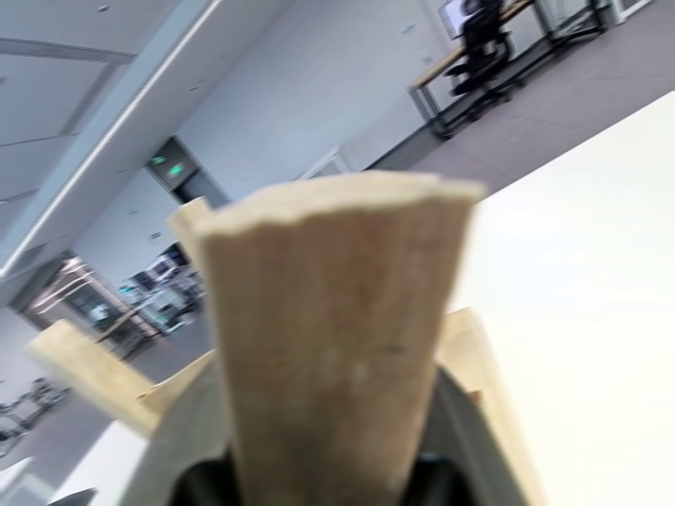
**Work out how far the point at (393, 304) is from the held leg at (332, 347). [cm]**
approximately 1 cm

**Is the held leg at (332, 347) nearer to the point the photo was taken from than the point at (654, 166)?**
yes

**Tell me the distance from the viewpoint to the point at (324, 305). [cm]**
approximately 4 cm

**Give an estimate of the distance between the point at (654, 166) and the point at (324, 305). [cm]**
approximately 39 cm

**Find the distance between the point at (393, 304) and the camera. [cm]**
approximately 4 cm

